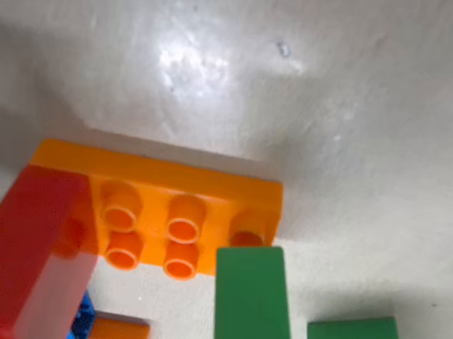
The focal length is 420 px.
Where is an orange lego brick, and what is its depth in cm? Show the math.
Pixel: (172, 210)
Edges: (141, 262), (161, 161)
Apparent size = √((161 - 141)² + (262 - 161)²) = 103 px
Real size ≈ 2.8 cm
Depth = focal length · real size / apparent size = 420 · 2.8 / 103 = 11.4 cm
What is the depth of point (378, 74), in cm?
9.1
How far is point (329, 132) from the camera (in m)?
0.102
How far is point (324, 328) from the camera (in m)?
0.154
